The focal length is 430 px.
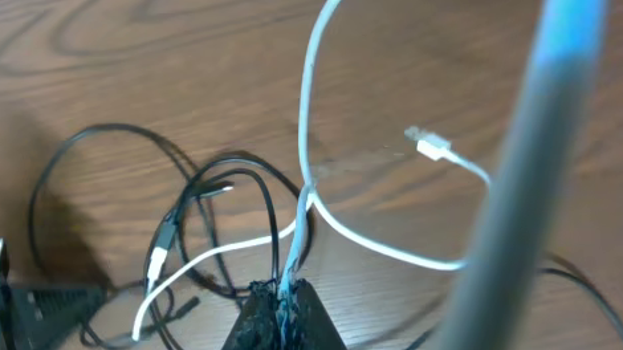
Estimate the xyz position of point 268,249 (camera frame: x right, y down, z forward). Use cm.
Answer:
(-4.0, 6.9, 39.6)

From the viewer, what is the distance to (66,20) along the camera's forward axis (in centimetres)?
44.8

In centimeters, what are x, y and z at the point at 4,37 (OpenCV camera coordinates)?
(-35.6, -16.0, 46.3)

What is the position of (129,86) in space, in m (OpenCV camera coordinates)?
(-0.190, -0.092, 0.430)

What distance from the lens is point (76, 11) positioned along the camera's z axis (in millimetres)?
447

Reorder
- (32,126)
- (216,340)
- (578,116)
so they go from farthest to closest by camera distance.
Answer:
(32,126) > (216,340) > (578,116)

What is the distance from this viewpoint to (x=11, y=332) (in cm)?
33.9

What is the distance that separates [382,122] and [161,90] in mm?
221

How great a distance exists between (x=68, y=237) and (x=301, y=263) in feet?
0.824

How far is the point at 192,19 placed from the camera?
0.422 metres

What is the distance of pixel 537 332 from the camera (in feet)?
1.164

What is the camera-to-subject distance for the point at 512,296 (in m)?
0.357

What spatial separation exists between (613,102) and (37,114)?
1.793 ft

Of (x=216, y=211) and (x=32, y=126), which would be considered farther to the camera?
(x=32, y=126)

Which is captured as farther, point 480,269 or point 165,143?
point 165,143

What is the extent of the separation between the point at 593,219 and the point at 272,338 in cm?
35.8

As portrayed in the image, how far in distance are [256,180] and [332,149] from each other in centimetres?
7.6

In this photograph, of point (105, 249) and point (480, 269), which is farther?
point (105, 249)

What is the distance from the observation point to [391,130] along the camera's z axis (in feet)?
1.255

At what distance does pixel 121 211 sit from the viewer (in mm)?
424

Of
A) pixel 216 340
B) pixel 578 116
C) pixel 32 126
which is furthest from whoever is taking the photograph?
pixel 32 126

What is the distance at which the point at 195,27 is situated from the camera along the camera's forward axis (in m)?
0.420

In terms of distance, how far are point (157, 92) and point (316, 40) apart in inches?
6.62
